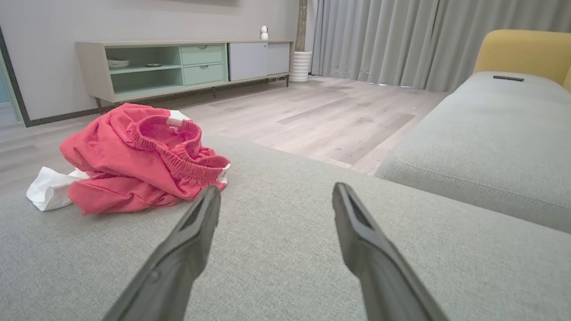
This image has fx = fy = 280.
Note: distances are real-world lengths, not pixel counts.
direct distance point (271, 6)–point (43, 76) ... 239.8 cm
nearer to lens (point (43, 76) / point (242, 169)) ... Point (242, 169)
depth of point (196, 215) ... 9.3 cm
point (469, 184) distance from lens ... 54.3 cm
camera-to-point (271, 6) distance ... 323.2 cm
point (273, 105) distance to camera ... 246.5 cm
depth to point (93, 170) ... 34.0 cm
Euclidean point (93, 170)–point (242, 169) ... 20.4 cm
